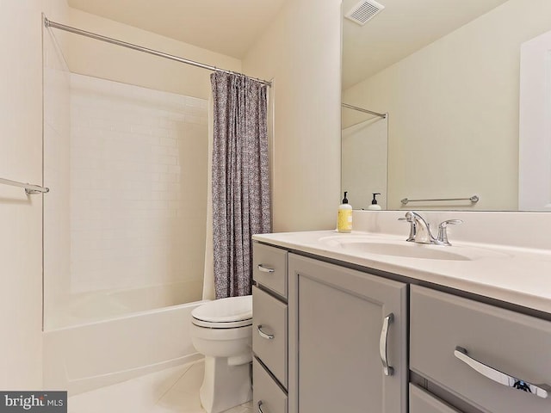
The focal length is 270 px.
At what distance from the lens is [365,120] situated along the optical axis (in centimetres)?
142

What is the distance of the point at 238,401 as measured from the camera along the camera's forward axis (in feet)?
4.62

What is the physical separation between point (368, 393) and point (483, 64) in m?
1.10

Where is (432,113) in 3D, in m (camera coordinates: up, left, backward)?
(0.38, -0.64, -1.10)

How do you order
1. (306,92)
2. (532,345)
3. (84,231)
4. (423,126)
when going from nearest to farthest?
(532,345)
(423,126)
(306,92)
(84,231)

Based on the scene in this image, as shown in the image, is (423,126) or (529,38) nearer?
(529,38)

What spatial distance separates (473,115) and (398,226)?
0.51 metres

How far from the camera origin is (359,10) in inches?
56.5

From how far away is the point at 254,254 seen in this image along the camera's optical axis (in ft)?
4.02

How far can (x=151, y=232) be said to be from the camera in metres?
2.34

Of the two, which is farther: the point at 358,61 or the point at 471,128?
the point at 358,61

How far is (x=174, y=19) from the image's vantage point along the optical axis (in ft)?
6.81

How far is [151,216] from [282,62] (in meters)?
1.65

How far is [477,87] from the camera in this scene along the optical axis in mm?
940

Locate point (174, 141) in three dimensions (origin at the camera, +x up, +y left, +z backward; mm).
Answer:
(591, 920, -2441)

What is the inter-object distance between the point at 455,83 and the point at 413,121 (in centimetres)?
20

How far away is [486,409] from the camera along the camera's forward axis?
42cm

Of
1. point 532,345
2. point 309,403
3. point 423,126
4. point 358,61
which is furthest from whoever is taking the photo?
point 358,61

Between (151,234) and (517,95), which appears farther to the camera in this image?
(151,234)

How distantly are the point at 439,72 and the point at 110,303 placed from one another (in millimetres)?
2553

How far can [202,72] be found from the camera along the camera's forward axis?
8.29 feet

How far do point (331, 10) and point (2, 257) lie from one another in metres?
1.95

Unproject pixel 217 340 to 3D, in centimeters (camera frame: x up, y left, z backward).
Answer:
(-65, 28, -130)
